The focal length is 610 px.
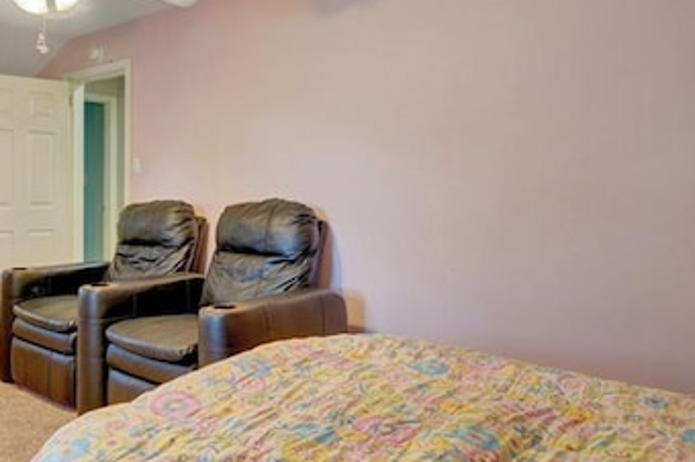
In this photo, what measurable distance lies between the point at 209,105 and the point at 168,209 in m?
0.71

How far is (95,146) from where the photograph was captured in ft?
19.7

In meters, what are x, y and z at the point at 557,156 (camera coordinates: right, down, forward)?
(0.83, -0.31, 2.64)

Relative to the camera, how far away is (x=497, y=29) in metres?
2.73

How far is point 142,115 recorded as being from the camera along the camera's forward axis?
408cm

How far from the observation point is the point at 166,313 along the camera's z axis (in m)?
3.19

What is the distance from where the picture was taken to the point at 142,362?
8.83ft

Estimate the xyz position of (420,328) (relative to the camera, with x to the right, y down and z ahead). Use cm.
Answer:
(32, 45, 305)

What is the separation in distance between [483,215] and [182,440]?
6.20 feet

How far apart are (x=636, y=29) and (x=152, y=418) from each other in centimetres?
220

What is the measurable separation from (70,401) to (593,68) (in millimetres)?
2866

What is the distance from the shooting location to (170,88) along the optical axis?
12.9ft

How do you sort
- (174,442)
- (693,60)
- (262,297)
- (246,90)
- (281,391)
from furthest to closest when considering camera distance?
(246,90) → (262,297) → (693,60) → (281,391) → (174,442)

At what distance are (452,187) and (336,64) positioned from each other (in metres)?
0.91

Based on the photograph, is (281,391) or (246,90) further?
(246,90)

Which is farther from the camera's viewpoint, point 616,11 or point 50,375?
point 50,375

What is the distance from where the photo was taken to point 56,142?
178 inches

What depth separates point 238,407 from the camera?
1469mm

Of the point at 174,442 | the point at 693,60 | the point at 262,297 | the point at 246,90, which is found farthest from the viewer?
the point at 246,90

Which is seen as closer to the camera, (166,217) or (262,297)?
(262,297)

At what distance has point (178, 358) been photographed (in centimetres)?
258

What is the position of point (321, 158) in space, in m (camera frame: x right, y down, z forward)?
(-0.15, -0.40, 3.29)

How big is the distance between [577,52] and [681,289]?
96 cm
